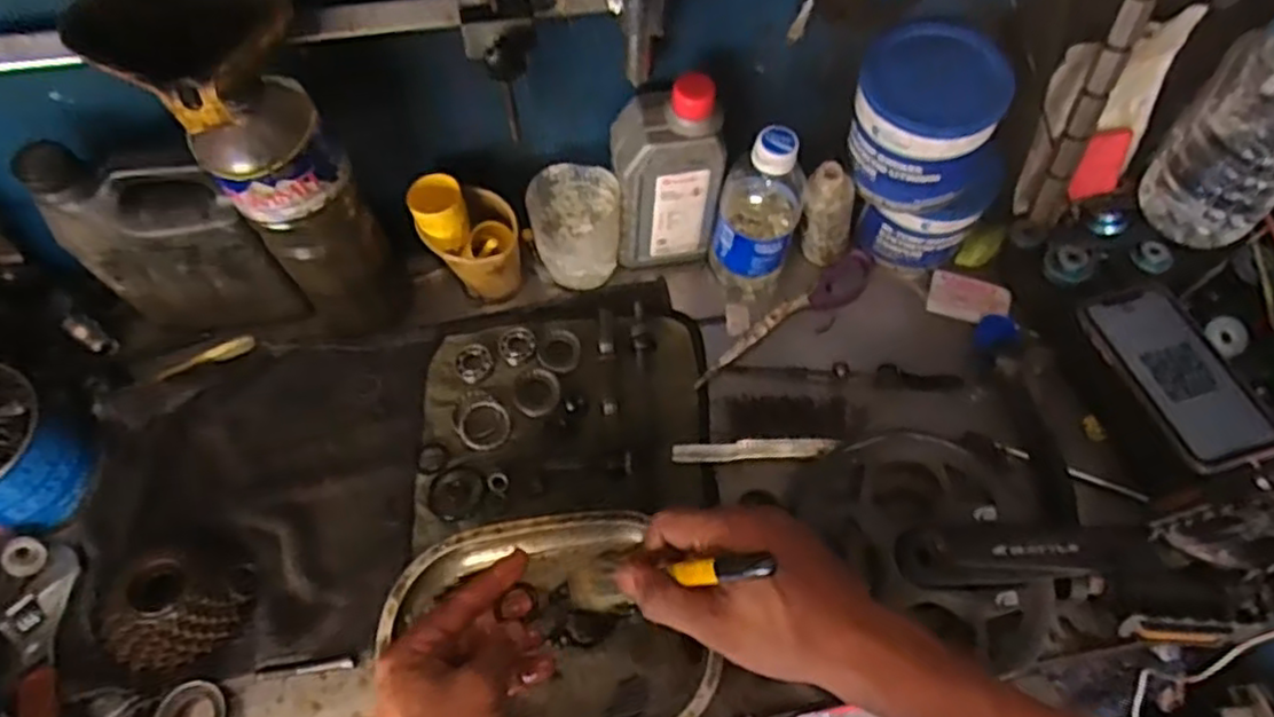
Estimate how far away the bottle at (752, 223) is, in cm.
63.1
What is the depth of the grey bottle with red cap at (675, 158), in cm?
62.6
